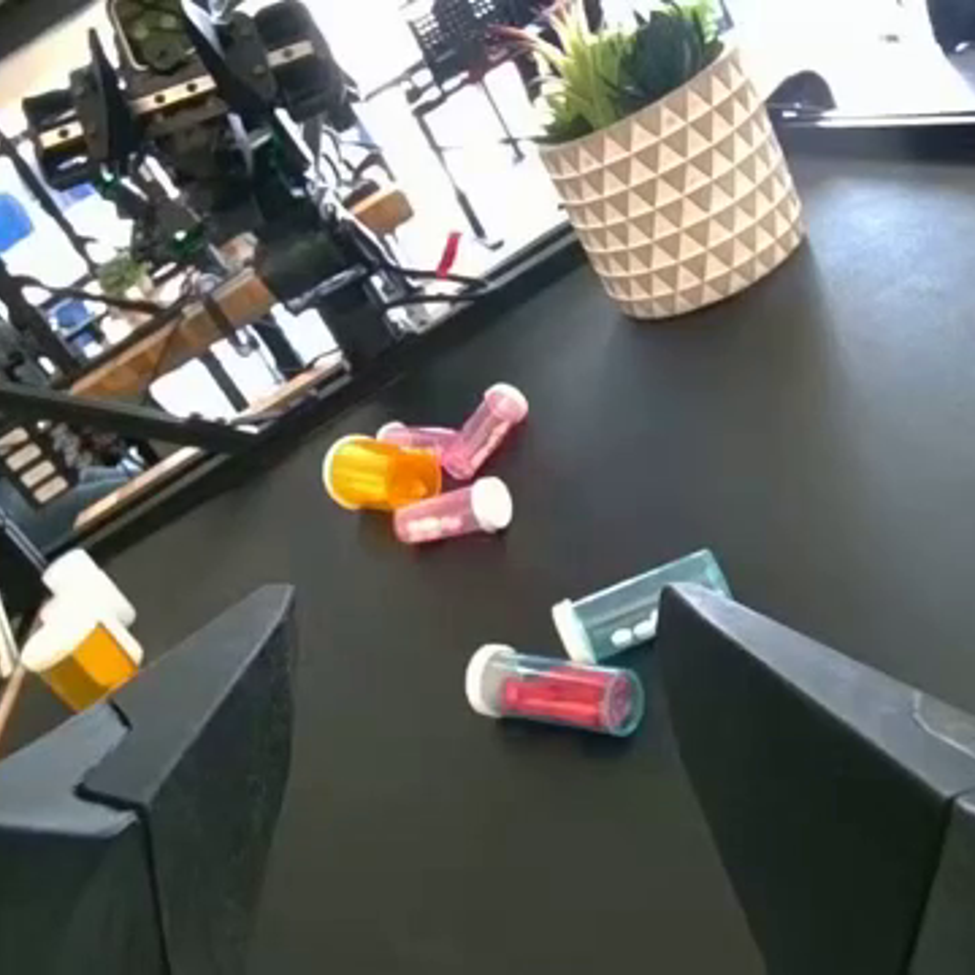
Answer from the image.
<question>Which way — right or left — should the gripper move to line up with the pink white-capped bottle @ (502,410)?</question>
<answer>right</answer>
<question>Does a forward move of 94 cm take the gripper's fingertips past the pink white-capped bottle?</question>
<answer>yes</answer>
